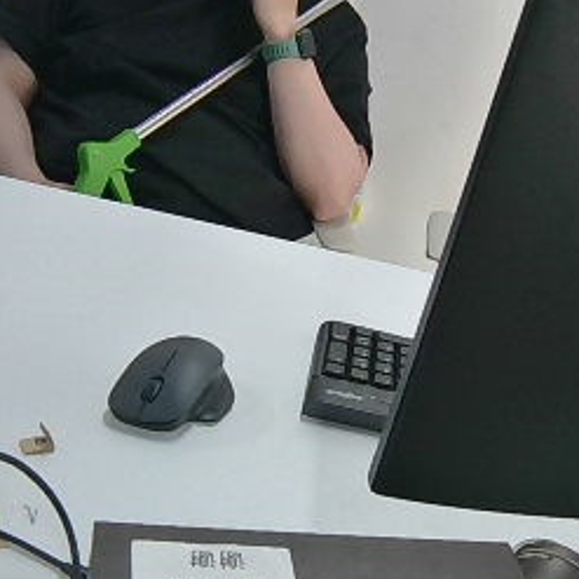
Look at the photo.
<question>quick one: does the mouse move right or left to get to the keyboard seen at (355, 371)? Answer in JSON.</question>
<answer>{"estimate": "right"}</answer>
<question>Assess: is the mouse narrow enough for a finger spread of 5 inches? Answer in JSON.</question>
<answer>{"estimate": true}</answer>
